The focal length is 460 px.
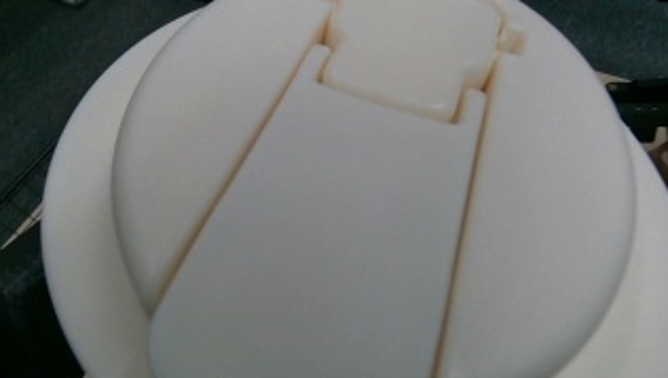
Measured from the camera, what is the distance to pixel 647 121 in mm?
365

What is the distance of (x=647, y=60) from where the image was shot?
1299 millimetres

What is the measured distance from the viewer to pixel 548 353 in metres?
0.051

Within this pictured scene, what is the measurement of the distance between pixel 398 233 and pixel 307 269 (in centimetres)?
1.2

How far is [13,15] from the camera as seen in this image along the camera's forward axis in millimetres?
1544

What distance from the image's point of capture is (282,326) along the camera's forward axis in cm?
5.0

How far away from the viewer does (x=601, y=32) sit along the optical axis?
1361 mm

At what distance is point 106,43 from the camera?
1437 millimetres

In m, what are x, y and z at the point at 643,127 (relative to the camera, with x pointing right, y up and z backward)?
(0.238, 0.048, -0.371)

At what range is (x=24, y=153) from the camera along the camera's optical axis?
1.226 metres

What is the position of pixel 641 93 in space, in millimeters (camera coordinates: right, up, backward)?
(235, 74, -368)

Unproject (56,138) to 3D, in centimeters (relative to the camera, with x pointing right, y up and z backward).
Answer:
(-80.0, 14.5, -125.0)

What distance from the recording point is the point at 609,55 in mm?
1312
